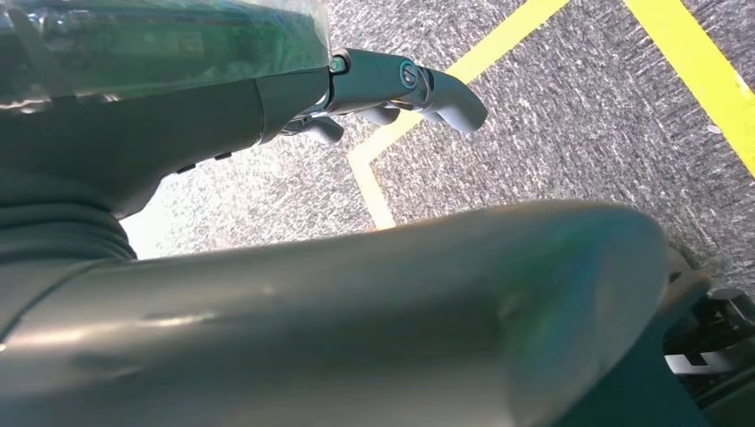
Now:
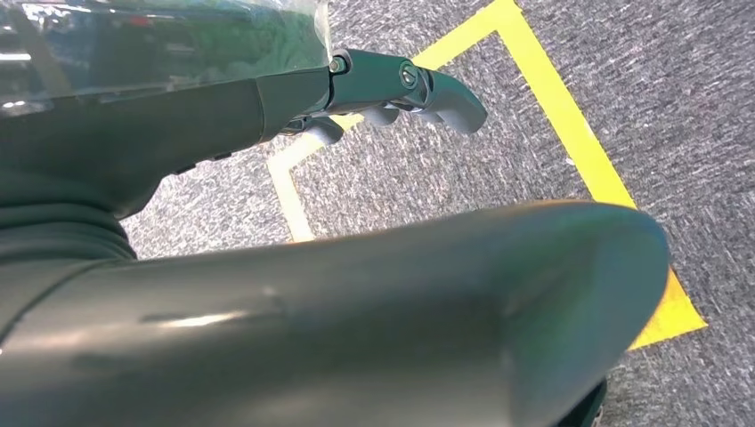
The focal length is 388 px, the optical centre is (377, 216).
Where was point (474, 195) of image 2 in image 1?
[582, 178]
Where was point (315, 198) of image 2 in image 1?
[399, 191]
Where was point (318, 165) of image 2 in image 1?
[399, 155]
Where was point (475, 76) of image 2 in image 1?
[577, 36]
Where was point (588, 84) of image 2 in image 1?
[741, 24]
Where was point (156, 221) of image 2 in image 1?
[249, 221]
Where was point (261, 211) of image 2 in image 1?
[345, 207]
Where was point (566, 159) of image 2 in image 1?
[708, 127]
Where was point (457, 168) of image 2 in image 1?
[558, 149]
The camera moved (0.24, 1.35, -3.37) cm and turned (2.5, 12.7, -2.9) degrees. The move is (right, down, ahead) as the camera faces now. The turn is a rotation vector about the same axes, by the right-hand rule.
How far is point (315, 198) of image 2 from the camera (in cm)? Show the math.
Match in image 1: (399, 191)
Lens distortion: small
With the camera's turn undone = (399, 191) rotated by (-2.5, -12.7, 2.9) degrees = (313, 207)
Disparity in y = 207 - 198 = 9 px, too small to triangulate
Estimated depth ≈ 55.2 cm
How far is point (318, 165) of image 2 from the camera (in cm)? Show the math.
Match in image 1: (399, 155)
Lens distortion: small
With the camera's turn undone = (399, 155) rotated by (-2.5, -12.7, 2.9) degrees = (315, 171)
Disparity in y = 171 - 165 = 6 px, too small to triangulate
Estimated depth ≈ 55.0 cm
